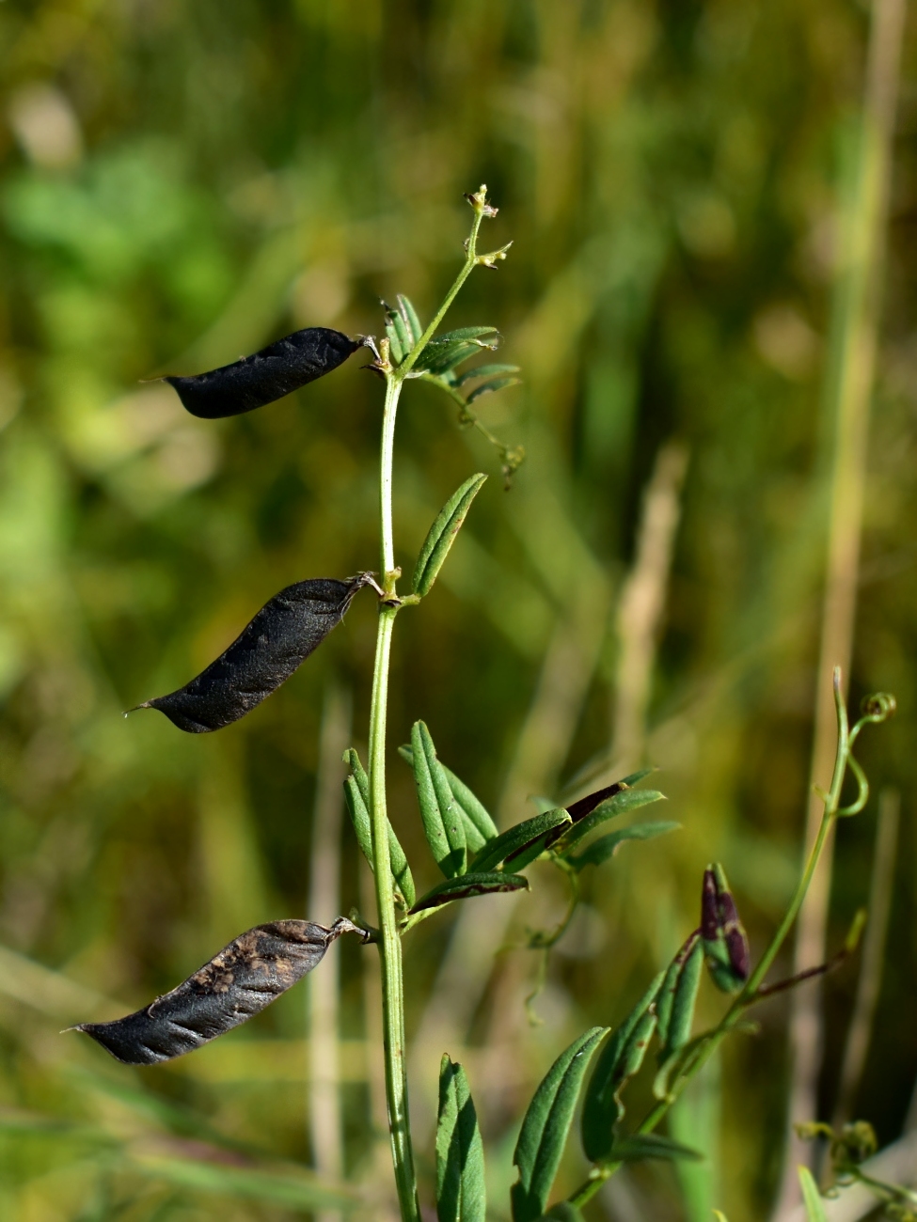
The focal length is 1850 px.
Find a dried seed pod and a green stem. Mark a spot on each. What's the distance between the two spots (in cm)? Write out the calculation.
Dried seed pod: at (219, 993), depth ≈ 22.0 cm
Green stem: at (759, 970), depth ≈ 23.4 cm
Offset in the image plane ≈ 6.7 cm
Depth offset = 23.4 − 22.0 = 1.4 cm
Distance = √(offset in the image plane² + depth offset²) = √(6.7² + 1.4²) = 6.8 cm
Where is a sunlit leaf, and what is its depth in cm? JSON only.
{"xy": [615, 1074], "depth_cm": 24.0}
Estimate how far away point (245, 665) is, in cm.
22.2
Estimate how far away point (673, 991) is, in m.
0.240
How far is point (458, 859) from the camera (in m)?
0.251
